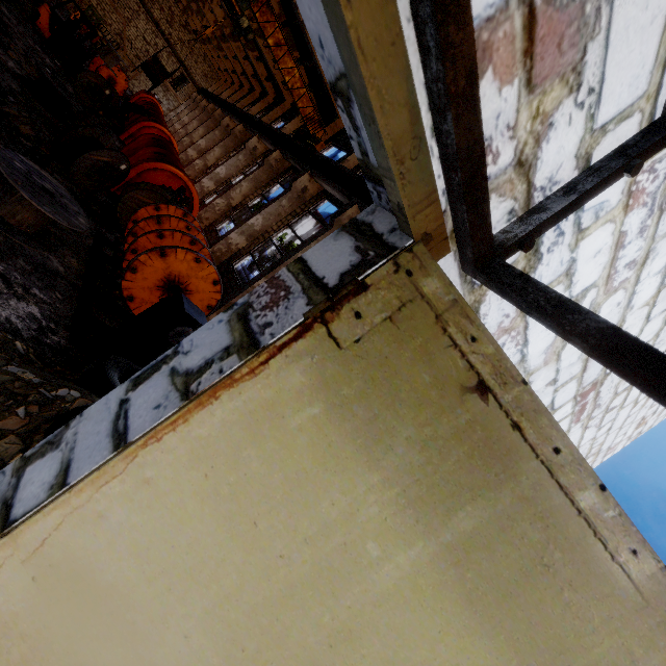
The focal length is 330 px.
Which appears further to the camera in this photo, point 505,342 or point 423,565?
point 505,342

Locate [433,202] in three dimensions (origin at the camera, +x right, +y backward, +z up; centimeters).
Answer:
(29, -98, 38)

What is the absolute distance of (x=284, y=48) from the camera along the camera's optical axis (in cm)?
1416

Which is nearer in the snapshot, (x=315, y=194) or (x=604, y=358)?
(x=604, y=358)

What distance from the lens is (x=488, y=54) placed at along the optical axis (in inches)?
31.4

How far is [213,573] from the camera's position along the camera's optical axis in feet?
3.20

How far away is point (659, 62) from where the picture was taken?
1.03 meters

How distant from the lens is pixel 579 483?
933mm

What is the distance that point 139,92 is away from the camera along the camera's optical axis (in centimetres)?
3222

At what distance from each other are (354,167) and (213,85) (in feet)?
132

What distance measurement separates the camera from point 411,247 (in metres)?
0.99

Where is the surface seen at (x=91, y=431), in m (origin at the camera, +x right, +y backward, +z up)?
(-0.85, -1.17, -0.35)

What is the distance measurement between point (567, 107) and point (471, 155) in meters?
0.42

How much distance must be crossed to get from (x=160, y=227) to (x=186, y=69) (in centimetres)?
4670

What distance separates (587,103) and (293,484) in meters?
1.44

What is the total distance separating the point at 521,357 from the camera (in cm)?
188

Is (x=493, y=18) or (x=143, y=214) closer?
(x=493, y=18)

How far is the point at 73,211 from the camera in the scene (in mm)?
6309

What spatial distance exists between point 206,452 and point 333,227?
36.2ft

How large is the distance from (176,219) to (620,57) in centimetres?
856

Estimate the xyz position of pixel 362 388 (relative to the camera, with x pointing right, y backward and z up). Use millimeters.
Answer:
(87, -979, -164)

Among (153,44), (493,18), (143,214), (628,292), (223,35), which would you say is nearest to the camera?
(493,18)

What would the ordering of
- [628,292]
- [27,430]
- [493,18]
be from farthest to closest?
[27,430], [628,292], [493,18]
